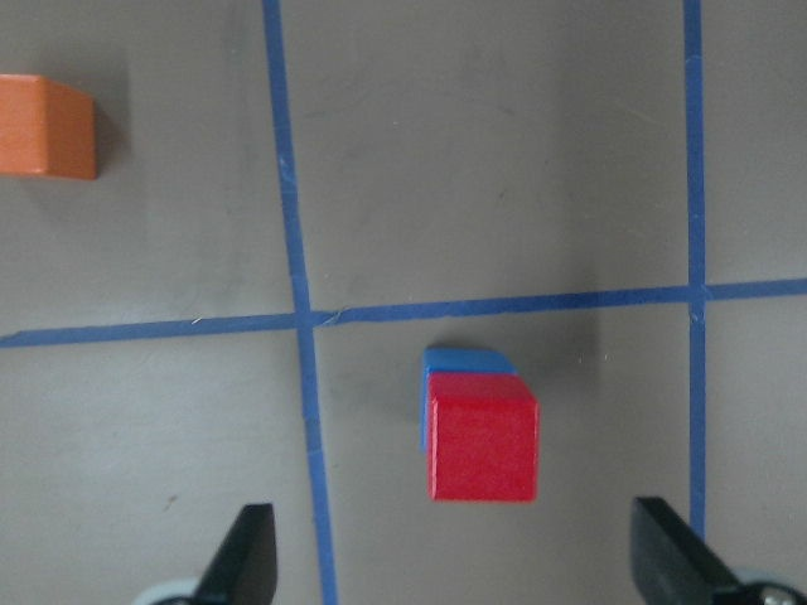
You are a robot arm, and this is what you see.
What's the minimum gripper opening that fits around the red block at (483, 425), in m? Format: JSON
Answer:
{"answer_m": 0.048}
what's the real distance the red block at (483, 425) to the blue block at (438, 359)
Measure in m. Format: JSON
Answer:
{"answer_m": 0.071}
